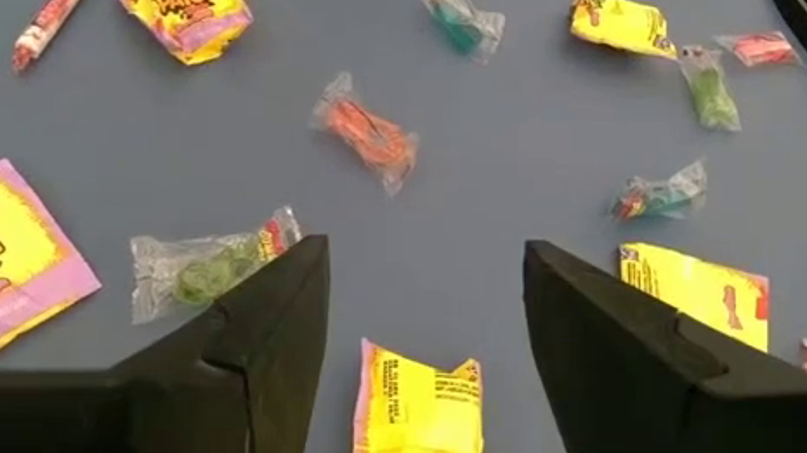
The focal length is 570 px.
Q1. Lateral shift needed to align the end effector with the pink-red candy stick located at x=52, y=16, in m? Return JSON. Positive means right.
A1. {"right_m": -0.196}

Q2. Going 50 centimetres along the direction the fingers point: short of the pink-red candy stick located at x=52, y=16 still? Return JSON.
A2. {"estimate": false}

